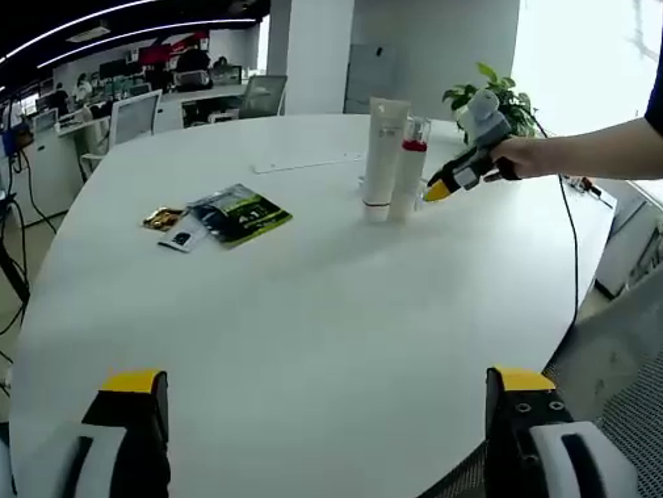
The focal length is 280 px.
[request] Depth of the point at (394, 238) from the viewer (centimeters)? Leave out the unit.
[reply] 39.2
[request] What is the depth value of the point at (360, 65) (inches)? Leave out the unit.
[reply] 120.1
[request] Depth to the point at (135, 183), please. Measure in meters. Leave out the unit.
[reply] 0.495
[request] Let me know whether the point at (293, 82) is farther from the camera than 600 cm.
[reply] no
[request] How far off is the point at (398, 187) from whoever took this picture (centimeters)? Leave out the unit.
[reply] 40.0
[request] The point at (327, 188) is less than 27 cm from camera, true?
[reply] no
